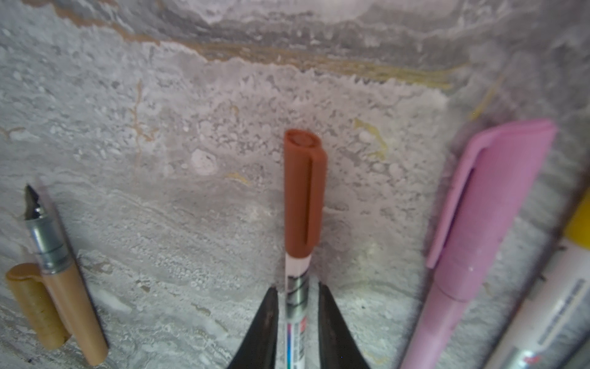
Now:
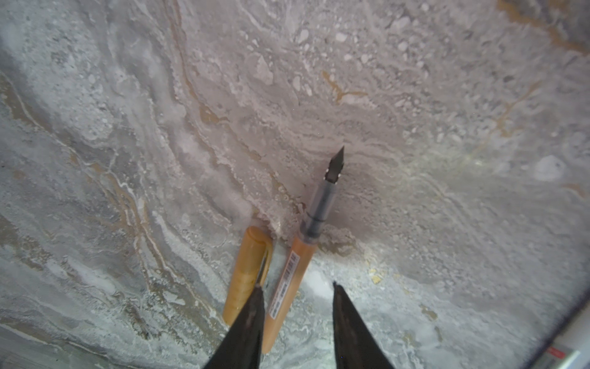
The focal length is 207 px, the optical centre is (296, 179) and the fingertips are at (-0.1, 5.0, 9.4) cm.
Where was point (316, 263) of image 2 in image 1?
[96, 284]
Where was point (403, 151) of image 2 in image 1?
[86, 173]
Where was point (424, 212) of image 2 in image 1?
[139, 224]
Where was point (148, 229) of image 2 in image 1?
out of view
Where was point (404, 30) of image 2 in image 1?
[7, 60]
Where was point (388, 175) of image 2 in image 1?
[91, 197]
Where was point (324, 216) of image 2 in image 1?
[47, 248]
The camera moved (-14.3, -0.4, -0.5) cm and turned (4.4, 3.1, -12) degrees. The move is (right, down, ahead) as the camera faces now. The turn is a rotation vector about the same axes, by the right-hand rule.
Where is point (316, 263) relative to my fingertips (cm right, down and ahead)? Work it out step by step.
Same point in image 1: (96, 284)
Lens distortion: small
Without the rotation = (96, 284) rotated by (-4.4, -3.1, 12) degrees = (44, 261)
Disparity in x = 44 − 316 = -272 px
Pixels from centre = 44 − 296 = -252 px
Depth = (focal length × move right − pixels from centre × move ahead) / disparity = (207 × (-14.3) − (-252) × (-0.5)) / (-272) = (-2960.1 − 126) / (-272) = -3086.1 / (-272) = 11.3 cm
Right of the camera ≈ 1.1 cm
Down from the camera ≈ 4.3 cm
Offset = (right, down, depth) − fingertips = (1.1, 4.3, 11.3) − (-0.1, 5.0, 9.4) = (1.2, -0.7, 1.9) cm
Between the fingers? no
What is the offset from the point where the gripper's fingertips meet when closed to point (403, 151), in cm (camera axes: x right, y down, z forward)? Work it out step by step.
Same point in image 1: (86, 173)
Lens distortion: small
Without the rotation = (86, 173) rotated by (-4.4, -3.1, 12) degrees = (68, 142)
Disparity in x = 68 − 403 = -335 px
Pixels from centre = 68 − 296 = -228 px
Depth = (focal length × move right − pixels from centre × move ahead) / disparity = (207 × (-14.3) − (-228) × (-0.5)) / (-335) = (-2960.1 − 114) / (-335) = -3074.1 / (-335) = 9.2 cm
Right of the camera = (x − centre x) × depth / focal length = (403 − 296) × 9.2 / 207 = 4.8 cm
Down from the camera = (y − centre y) × depth / focal length = (151 − 179) × 9.2 / 207 = -1.2 cm
Offset = (right, down, depth) − fingertips = (4.8, -1.2, 9.2) − (-0.1, 5.0, 9.4) = (4.9, -6.2, -0.2) cm
Between the fingers? no
